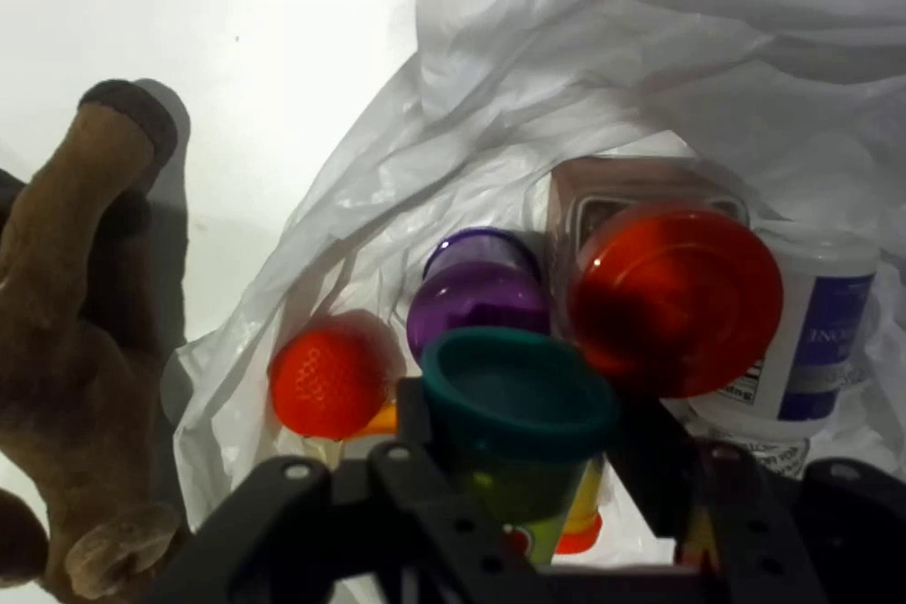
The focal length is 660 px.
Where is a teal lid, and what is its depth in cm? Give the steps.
Position in the image: (521, 400)
Endpoints: (423, 371), (617, 419)
Apparent span = sqrt((617 - 423)**2 + (419 - 371)**2) = 200 px
Physical span ~ 4.5 cm
Distance = focal length * physical span / apparent span = 660 * 4.5 / 200 = 14.8 cm
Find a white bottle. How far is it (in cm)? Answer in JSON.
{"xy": [770, 409], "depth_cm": 21.1}
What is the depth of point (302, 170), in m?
0.253
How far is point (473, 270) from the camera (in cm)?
19.8
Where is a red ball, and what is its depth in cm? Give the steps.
Position in the image: (328, 376)
Endpoints: (270, 382), (385, 382)
Apparent span = 385 - 270 = 115 px
Physical span ~ 4.3 cm
Distance = focal length * physical span / apparent span = 660 * 4.3 / 115 = 24.7 cm
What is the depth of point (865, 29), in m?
0.168
